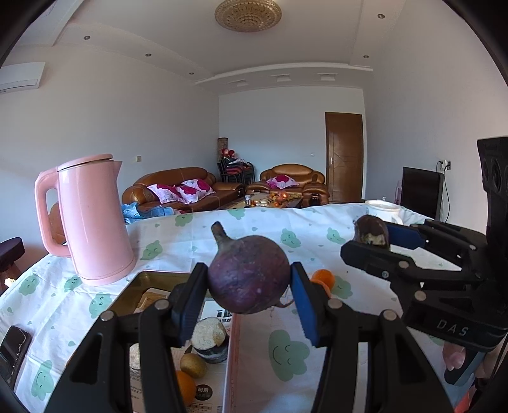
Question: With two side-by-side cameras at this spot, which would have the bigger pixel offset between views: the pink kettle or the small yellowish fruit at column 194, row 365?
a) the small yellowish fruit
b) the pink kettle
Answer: a

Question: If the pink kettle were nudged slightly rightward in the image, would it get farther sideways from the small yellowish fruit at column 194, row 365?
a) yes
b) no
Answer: b

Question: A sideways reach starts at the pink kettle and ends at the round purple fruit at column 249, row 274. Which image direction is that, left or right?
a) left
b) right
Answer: b

